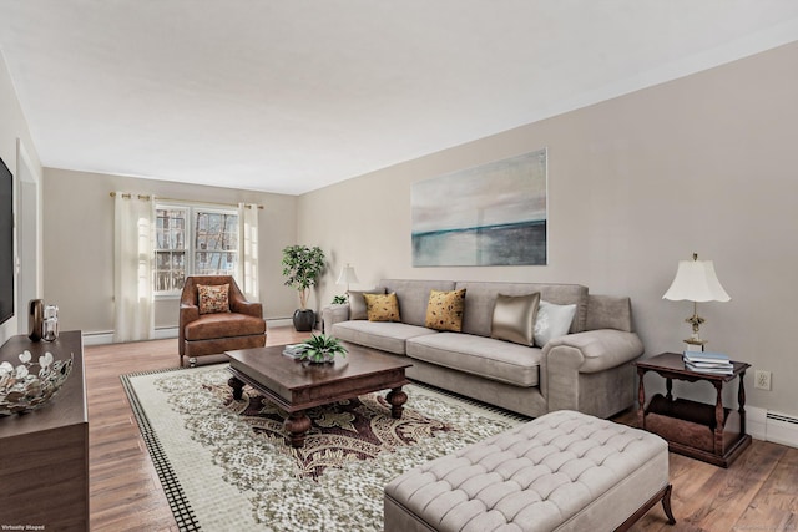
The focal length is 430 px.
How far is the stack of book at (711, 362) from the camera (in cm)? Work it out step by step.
Opposite edges: (682, 360), (733, 364)
True span ≈ 29.4 cm
Span in pixels = √((733 - 682)² + (364 - 360)²) = 51 px
Depth = focal length × true span / span in pixels = 430 × 29.4 / 51 = 247.9 cm
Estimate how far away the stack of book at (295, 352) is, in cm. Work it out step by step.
Opposite edges: (282, 351), (307, 351)
True span ≈ 19.2 cm
Span in pixels = 307 - 282 = 25 px
Depth = focal length × true span / span in pixels = 430 × 19.2 / 25 = 330.2 cm
